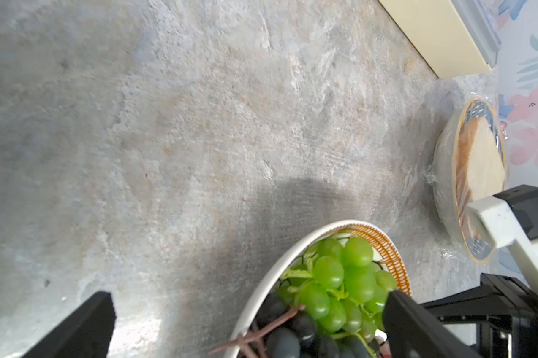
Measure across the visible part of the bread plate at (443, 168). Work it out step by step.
True span ≈ 17.8 cm
Edge pixels: (455, 241), (483, 99)
Apparent span = √((483 - 455)² + (241 - 99)²) = 145 px
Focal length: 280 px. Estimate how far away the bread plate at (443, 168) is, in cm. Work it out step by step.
Distance from the camera = focal length × true span / apparent span = 280 × 17.8 / 145 = 34.4 cm
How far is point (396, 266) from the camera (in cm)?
24.7
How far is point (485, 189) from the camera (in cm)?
36.6
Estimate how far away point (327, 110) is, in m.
0.244
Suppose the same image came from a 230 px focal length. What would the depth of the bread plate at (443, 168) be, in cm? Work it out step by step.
Distance from the camera = focal length × true span / apparent span = 230 × 17.8 / 145 = 28.2 cm
